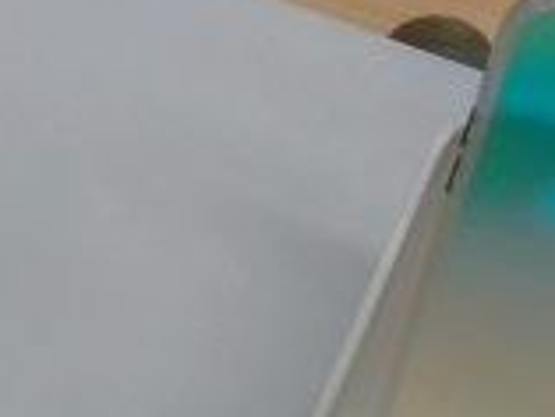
The extra depth of point x=266, y=58 over point x=500, y=217 is 12.5 centimetres.
Measured from the camera, point x=167, y=167 is 29.8 centimetres away.
The scene depth at point x=326, y=68 is 32.2 centimetres.
In this image, the depth of point x=150, y=1 is roughly 34.1 centimetres.
Taking depth into account, point x=150, y=1 and point x=500, y=217 are 20.5 centimetres apart.
The z-distance from the camera to point x=319, y=83 is 31.8 centimetres.
